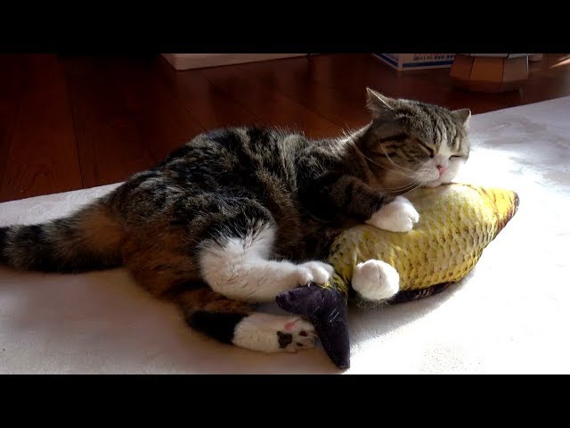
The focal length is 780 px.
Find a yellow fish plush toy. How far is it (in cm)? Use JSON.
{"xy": [408, 254], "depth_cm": 80.2}
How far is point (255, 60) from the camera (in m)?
1.935
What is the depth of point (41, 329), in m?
0.814
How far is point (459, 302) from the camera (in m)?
0.830
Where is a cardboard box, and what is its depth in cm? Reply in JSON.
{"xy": [417, 61], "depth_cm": 175.3}
